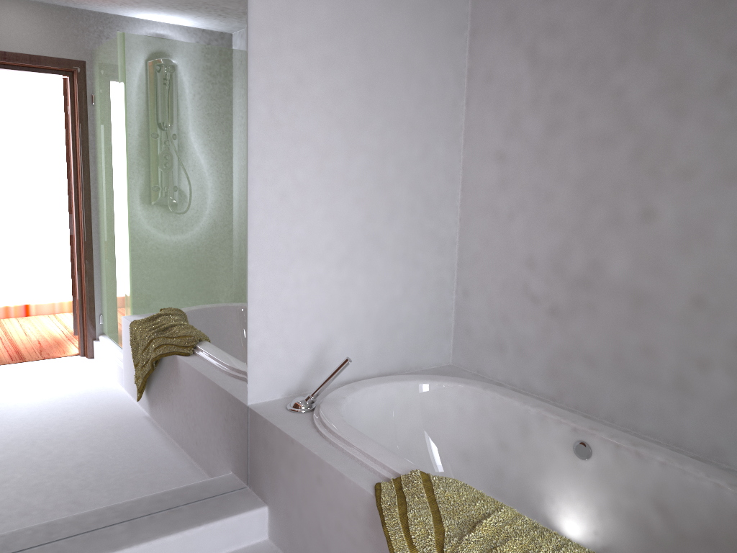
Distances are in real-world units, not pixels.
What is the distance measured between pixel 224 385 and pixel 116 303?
496 mm

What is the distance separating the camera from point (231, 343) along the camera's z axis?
2.31 meters

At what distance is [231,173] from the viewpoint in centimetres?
222

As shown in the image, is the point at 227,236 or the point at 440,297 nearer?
the point at 227,236

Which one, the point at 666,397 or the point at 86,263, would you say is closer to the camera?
the point at 86,263

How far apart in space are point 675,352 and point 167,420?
1735 millimetres

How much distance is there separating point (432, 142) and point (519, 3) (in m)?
0.64

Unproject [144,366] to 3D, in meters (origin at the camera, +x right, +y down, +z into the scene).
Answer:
(-0.75, 0.30, 2.14)

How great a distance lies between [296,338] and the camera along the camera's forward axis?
249 centimetres

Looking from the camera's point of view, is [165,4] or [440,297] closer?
[165,4]

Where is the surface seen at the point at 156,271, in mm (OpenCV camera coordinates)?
(-702, -18, 2113)

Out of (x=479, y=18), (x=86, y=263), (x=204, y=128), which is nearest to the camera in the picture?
(x=86, y=263)

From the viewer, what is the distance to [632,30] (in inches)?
85.1

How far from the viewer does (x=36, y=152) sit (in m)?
1.86

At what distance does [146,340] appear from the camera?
2.13 metres

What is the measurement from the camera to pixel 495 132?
8.83 feet

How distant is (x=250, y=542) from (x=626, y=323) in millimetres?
1552

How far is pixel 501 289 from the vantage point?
2726mm

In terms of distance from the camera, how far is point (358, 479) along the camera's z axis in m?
1.85

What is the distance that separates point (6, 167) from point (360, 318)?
140 cm

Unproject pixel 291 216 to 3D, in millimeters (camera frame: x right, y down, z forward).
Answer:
(-289, -226, 2404)

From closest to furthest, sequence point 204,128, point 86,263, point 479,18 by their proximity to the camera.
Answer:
point 86,263 → point 204,128 → point 479,18

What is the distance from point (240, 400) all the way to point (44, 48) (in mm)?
1318
